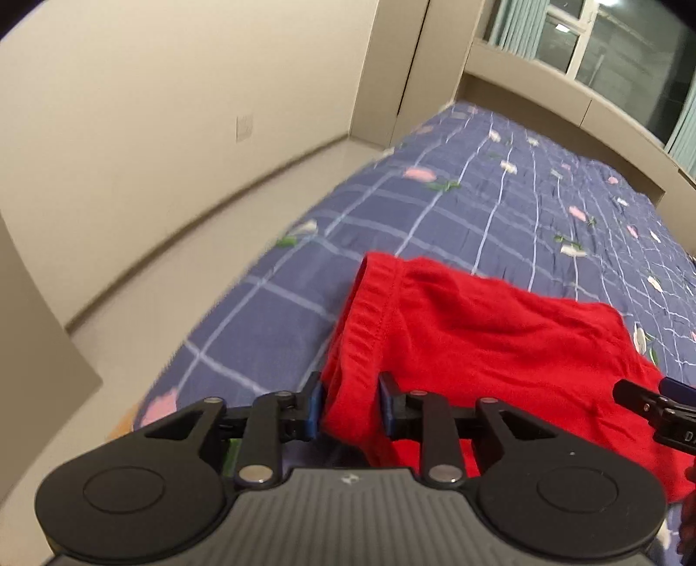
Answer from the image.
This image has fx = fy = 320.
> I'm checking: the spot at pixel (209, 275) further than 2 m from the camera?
No
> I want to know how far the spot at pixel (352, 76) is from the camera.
145.5 cm
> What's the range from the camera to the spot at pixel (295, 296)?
22.2 cm
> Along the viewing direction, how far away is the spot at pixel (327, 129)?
154.1 cm
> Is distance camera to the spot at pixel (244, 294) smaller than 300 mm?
Yes
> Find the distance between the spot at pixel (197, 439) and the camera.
6.9 cm
